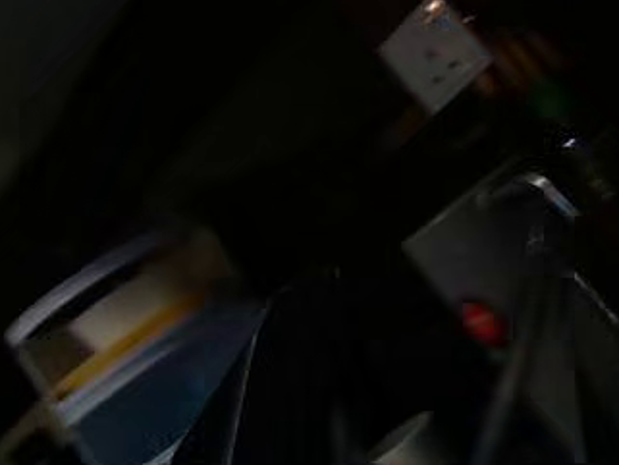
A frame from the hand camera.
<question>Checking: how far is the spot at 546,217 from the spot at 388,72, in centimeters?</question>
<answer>22.6</answer>
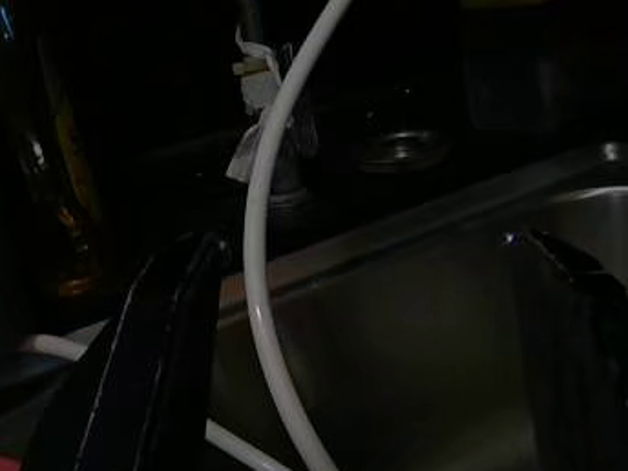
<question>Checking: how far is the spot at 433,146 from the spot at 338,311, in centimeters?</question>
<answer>16.2</answer>
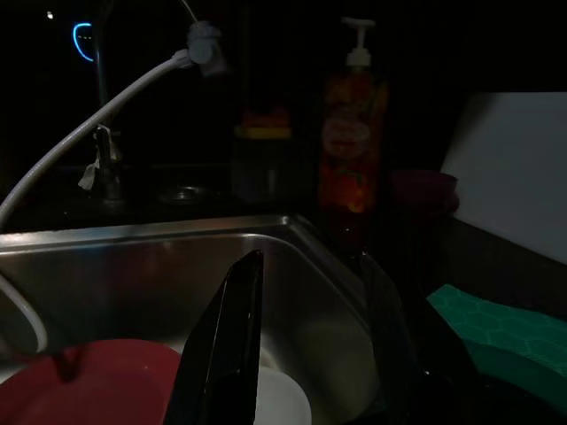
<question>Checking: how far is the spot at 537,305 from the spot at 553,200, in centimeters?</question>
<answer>16.8</answer>
